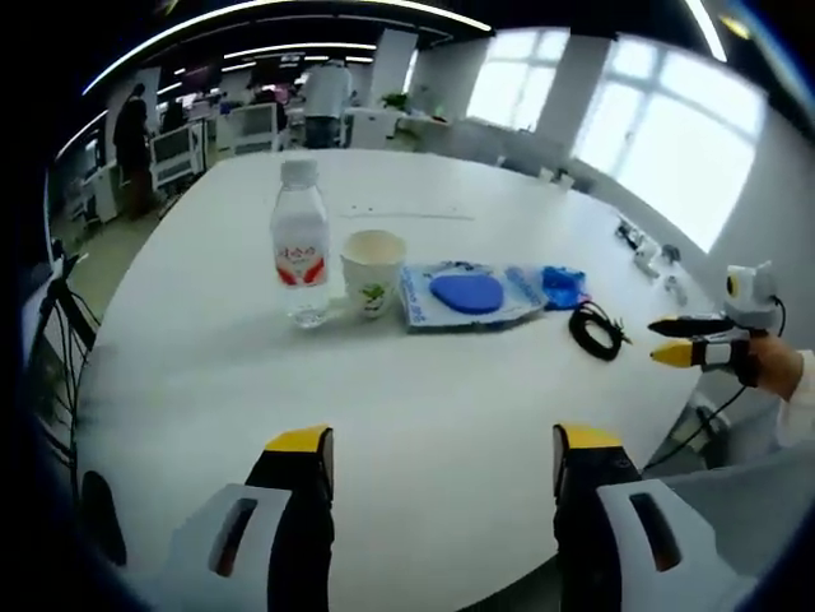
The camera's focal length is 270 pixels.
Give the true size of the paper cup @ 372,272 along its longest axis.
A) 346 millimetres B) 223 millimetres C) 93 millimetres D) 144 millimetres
C
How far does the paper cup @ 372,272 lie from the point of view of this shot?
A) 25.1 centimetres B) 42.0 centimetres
A
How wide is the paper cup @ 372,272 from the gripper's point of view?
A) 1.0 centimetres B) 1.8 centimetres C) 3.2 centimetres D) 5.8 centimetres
D
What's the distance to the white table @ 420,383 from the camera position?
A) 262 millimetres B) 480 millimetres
A
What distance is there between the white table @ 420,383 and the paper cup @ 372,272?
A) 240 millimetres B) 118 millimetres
B
